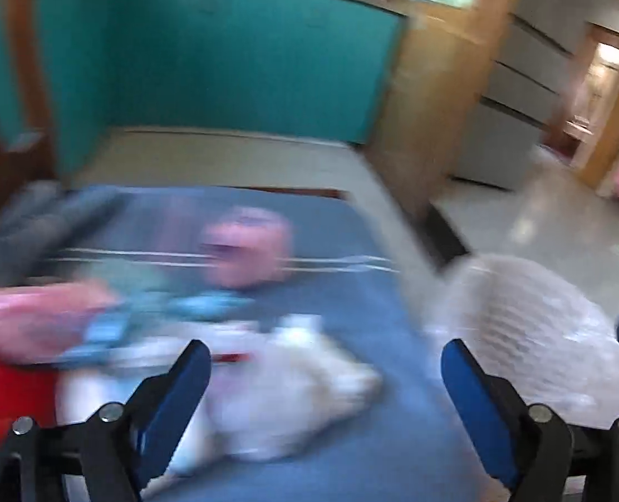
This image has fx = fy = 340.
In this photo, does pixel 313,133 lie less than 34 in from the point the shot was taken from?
no
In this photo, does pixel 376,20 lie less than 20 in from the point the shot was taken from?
no
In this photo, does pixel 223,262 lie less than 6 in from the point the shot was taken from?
no
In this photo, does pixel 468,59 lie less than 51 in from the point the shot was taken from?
yes
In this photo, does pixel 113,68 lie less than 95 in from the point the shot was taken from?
yes
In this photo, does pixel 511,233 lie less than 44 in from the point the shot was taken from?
no
